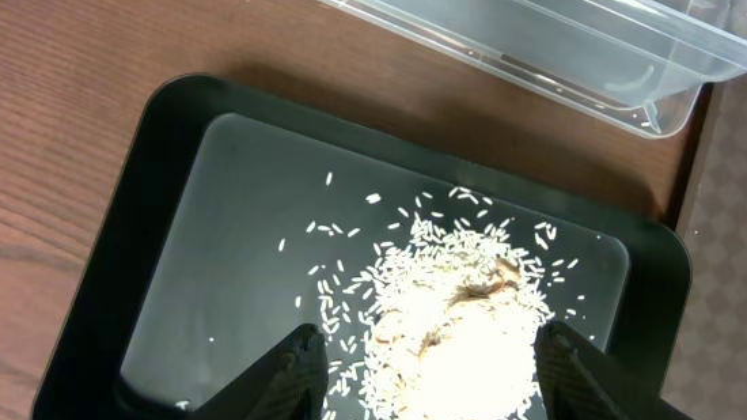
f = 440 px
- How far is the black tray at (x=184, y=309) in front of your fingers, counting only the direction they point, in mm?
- ~112mm
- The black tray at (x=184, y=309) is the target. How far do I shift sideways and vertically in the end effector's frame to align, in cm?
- Left 13.0cm, then down 8.8cm
